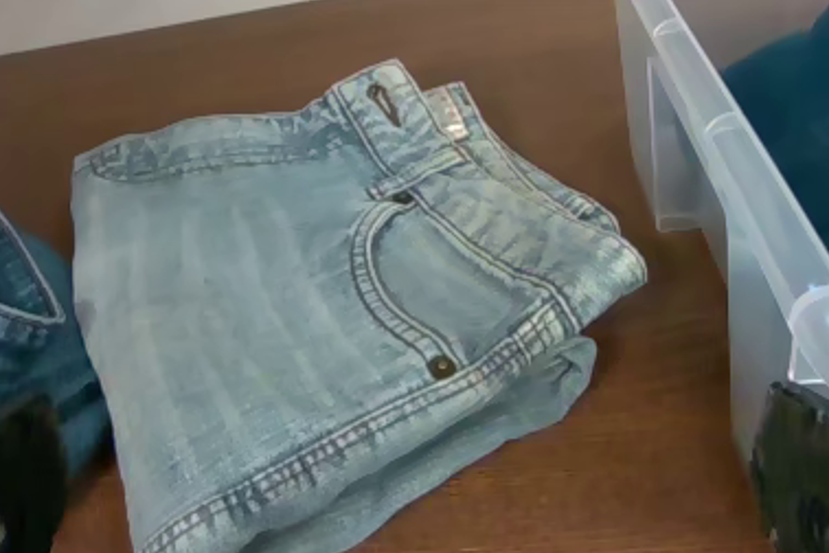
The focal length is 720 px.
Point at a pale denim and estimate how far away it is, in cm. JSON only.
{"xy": [343, 277], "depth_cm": 30.3}
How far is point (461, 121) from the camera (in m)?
0.39
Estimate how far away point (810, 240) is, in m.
0.14
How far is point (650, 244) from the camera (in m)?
0.33
